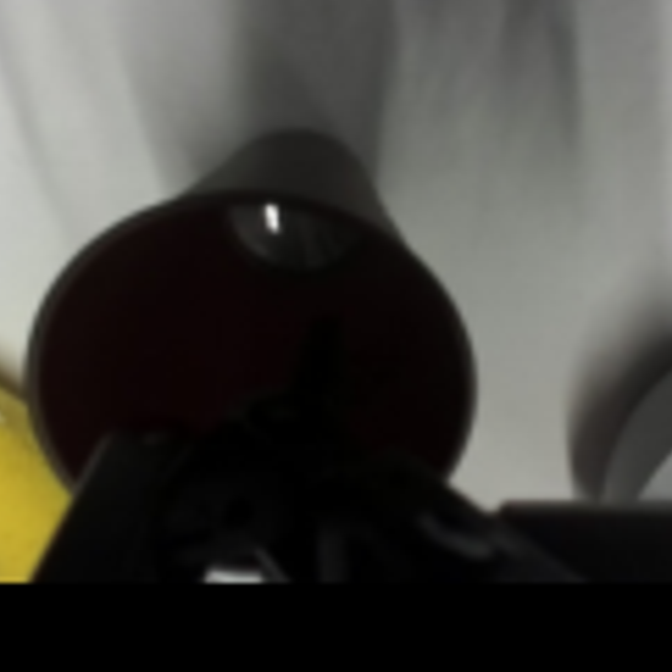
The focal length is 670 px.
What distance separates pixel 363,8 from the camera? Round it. 22 cm.
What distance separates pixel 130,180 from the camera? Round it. 26 cm.
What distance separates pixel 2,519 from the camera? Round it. 28 cm.
